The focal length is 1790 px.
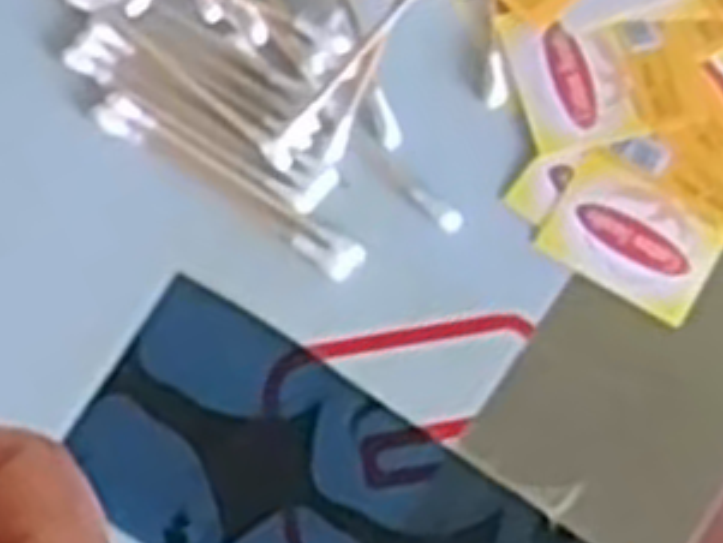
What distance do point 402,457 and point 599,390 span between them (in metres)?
0.05

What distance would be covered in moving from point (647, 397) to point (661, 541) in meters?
0.03

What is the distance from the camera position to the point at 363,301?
43.1 centimetres

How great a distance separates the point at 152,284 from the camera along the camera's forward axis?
0.43 m

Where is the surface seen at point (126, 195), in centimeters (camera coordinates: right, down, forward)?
(-5.7, -1.8, 43.2)

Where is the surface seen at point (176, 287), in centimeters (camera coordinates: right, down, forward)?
(-4.4, 0.4, 42.8)

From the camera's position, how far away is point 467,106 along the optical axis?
44.8cm

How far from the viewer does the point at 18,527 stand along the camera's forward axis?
1.035 feet

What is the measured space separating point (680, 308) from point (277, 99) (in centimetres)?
10.9

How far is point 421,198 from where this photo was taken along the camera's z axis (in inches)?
17.32

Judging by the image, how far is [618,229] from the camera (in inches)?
17.43

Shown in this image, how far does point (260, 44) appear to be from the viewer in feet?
1.44

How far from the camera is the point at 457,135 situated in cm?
44.6

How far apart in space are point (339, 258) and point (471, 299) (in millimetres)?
33

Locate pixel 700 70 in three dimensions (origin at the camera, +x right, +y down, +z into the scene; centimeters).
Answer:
(8.3, -5.0, 45.5)

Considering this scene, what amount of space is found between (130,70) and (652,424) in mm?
151

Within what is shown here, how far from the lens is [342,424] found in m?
0.42
